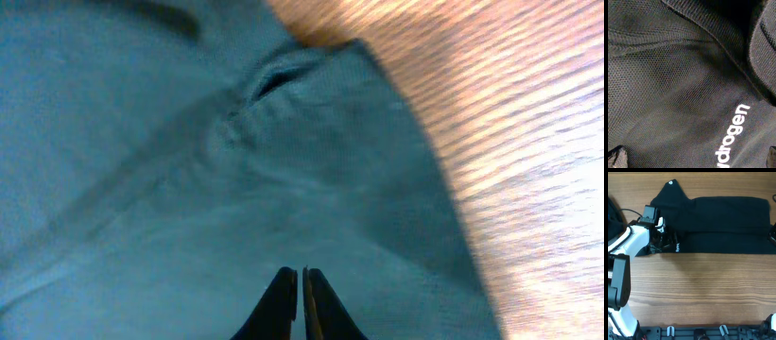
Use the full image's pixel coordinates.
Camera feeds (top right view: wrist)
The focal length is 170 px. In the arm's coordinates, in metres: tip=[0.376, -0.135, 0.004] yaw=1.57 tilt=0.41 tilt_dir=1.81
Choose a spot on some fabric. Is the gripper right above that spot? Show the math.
Fabric: pixel (661, 94)
Going straight down, the gripper lands at: (686, 138)
Offset right in the image ≈ -0.015 m
Offset up in the image ≈ 0.033 m
Image right, in the arm's axes = (cos(yaw), sin(yaw)) = (cos(1.57), sin(1.57)) = (0.001, 1.000)
Image up, in the arm's axes = (-sin(yaw), cos(yaw)) = (-1.000, 0.001)
Move = offset right × image right + offset up × image up = -0.015 × (0.001, 1.000) + 0.033 × (-1.000, 0.001) = (-0.033, -0.015) m
Goal = tip + move = (0.376, -0.135) + (-0.033, -0.015) = (0.343, -0.150) m
Length of the move = √((-0.033)² + (-0.015)²) = 0.036 m
Lined up (within 0.02 m)? 0.036 ≥ 0.02, so no
